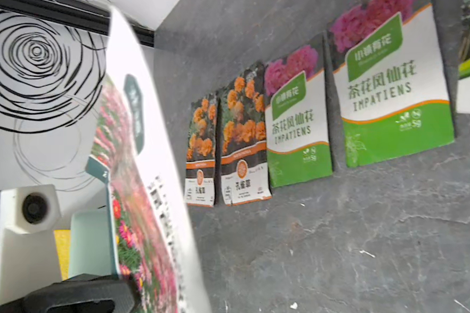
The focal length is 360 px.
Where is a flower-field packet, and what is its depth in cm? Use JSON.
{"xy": [381, 41], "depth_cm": 32.2}
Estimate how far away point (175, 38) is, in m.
0.76
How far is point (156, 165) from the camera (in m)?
0.13
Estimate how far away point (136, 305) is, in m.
0.21
